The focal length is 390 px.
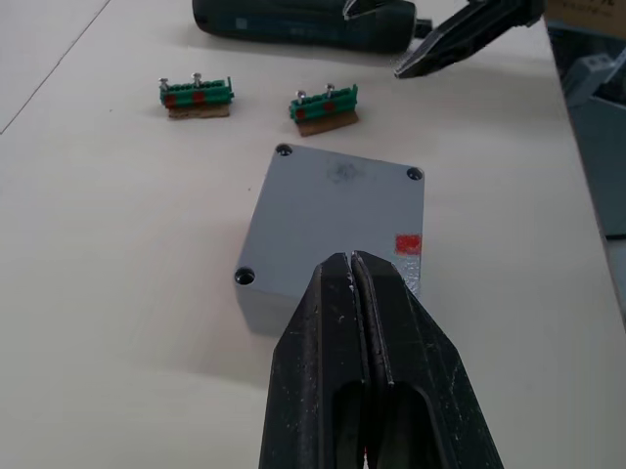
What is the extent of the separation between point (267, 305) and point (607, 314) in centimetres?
18.6

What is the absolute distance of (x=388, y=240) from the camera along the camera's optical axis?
6.05 inches

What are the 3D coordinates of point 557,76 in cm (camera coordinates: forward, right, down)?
(31.3, 20.1, -13.2)

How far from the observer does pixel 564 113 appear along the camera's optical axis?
0.950 feet

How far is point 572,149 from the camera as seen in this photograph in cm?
27.0

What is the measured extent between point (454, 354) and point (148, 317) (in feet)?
0.529

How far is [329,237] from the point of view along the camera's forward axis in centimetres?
15.3

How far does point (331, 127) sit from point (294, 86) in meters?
0.049

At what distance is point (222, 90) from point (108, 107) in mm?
81

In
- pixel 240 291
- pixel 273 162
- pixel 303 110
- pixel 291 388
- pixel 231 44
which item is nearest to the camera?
pixel 291 388

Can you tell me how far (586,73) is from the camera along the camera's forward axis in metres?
1.222

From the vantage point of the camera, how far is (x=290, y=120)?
0.262 m

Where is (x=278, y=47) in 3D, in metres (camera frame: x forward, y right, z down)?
(0.303, -0.028, -0.151)

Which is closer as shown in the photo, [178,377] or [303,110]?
[178,377]

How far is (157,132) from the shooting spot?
0.821 ft

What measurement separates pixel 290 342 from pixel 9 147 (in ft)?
0.869

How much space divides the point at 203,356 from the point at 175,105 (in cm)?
16.5

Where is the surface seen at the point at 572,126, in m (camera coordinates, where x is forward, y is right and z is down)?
(0.283, 0.193, -0.082)

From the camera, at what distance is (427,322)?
69 mm

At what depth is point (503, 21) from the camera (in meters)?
0.202

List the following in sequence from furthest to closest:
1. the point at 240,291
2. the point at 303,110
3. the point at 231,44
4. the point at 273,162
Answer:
the point at 231,44 → the point at 303,110 → the point at 273,162 → the point at 240,291

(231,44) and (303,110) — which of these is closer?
(303,110)

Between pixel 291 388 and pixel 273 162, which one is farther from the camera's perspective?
pixel 273 162
